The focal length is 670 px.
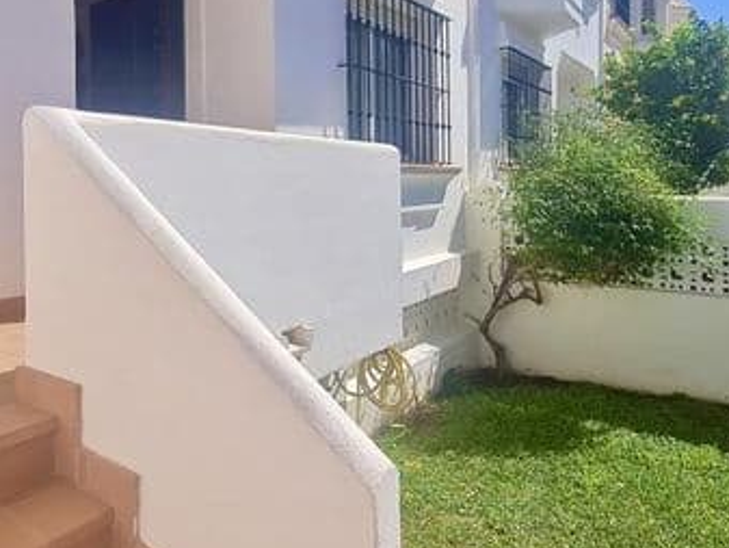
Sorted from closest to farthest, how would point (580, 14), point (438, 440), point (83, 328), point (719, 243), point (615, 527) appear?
point (83, 328) → point (615, 527) → point (438, 440) → point (719, 243) → point (580, 14)

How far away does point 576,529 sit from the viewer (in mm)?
4615

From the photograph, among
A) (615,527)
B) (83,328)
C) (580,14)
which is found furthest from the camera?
(580,14)

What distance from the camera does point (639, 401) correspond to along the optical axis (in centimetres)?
729

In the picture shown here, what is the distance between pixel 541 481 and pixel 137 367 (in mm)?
3879

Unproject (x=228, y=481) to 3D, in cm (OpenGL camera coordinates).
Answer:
(-40, -59, -197)

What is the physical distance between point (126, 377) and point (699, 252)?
6.63 m

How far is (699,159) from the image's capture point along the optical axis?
39.4 ft

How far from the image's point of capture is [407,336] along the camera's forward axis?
6.97 m

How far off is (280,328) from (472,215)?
501 centimetres

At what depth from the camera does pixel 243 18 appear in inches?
198

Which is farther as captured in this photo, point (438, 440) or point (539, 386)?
point (539, 386)

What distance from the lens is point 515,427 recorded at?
6321 mm

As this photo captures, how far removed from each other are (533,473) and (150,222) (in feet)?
13.7

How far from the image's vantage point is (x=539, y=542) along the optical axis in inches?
174

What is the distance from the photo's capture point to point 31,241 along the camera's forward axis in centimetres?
235

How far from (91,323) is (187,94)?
349 centimetres

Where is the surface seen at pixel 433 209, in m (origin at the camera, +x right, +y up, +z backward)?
(0.68, 0.70, -7.08)

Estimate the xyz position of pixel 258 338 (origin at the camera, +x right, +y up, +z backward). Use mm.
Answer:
(-302, -173, -1863)

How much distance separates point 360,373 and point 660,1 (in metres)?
19.3

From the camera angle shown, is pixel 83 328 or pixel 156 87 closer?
pixel 83 328

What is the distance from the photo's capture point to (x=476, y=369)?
8.25 m

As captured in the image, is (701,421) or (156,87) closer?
(156,87)
